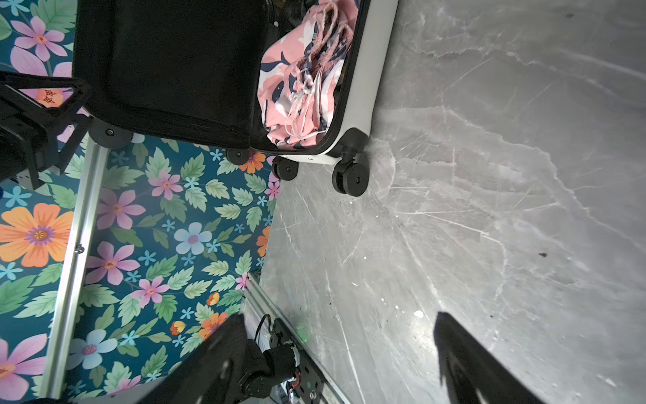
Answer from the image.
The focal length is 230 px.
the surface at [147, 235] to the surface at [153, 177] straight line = 13.8 centimeters
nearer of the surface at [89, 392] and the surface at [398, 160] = the surface at [398, 160]
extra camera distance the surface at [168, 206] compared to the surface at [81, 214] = 12.8 centimeters
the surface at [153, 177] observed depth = 55.0 centimeters
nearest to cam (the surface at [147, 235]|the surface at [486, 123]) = the surface at [486, 123]
